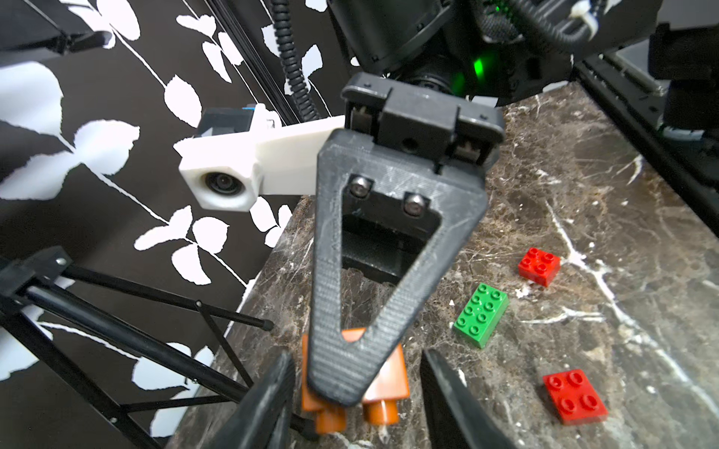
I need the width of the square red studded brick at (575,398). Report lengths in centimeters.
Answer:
Around 3.4 cm across.
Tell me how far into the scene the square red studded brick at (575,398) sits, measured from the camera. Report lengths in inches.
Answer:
It's roughly 8.4 in from the lens.
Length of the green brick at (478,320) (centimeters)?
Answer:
It measures roughly 6.3 cm.
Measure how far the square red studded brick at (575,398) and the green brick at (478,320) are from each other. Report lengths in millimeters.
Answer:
Around 95 mm, point to point.
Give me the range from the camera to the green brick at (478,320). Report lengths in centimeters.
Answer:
Close to 29.0 cm.
